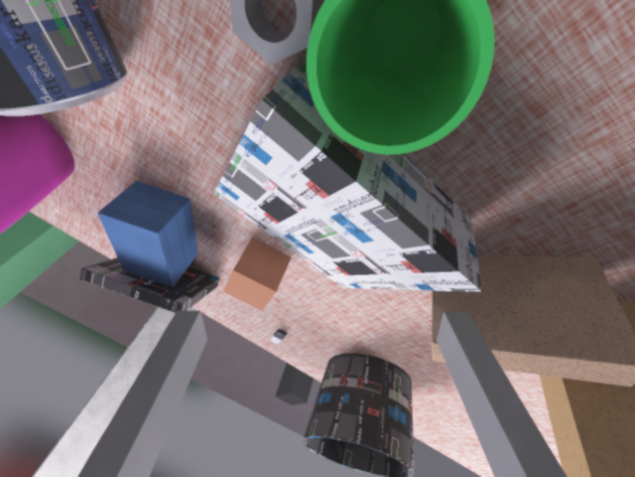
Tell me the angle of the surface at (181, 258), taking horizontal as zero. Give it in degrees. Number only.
90
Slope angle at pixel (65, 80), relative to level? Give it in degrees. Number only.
61
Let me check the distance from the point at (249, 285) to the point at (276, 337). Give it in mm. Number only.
153
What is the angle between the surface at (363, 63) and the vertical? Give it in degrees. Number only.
19
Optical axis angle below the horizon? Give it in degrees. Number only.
44
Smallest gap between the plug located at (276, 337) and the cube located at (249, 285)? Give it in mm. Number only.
101
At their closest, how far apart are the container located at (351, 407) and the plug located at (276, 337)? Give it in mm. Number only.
69
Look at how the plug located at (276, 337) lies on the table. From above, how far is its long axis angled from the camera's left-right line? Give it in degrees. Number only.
63
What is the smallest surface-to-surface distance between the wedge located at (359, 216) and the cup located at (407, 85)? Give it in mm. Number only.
11
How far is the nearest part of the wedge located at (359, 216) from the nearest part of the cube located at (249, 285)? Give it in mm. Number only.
8
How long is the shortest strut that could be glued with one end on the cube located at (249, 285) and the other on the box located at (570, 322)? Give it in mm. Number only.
123
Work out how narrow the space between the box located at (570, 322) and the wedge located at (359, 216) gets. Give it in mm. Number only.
12
